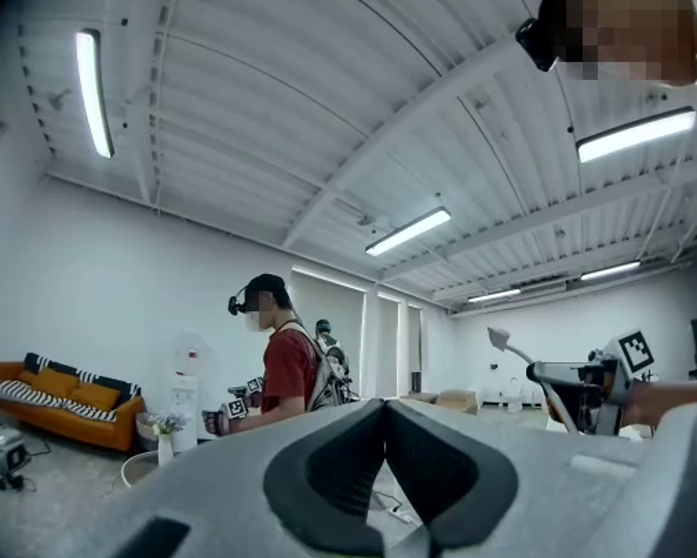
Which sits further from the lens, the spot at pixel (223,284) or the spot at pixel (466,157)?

The spot at pixel (223,284)

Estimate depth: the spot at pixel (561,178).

138 centimetres

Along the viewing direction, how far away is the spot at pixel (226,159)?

189 centimetres

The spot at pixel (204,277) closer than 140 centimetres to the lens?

No

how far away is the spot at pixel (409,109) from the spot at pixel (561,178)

177 centimetres

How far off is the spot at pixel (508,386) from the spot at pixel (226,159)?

647 centimetres

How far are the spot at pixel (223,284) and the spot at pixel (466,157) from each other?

316 centimetres

